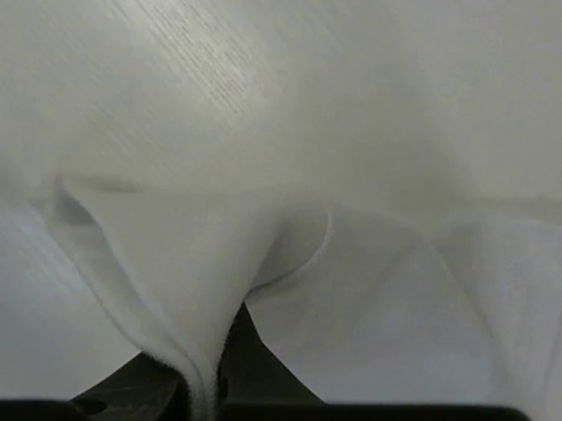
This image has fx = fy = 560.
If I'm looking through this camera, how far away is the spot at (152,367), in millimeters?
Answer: 91 millimeters
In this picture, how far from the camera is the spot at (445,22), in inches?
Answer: 12.0 inches
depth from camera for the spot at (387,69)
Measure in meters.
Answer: 0.309 meters
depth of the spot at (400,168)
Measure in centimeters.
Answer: 31.6 centimeters
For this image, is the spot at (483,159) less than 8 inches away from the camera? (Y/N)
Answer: N
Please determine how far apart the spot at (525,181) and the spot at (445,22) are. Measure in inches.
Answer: 3.8 inches
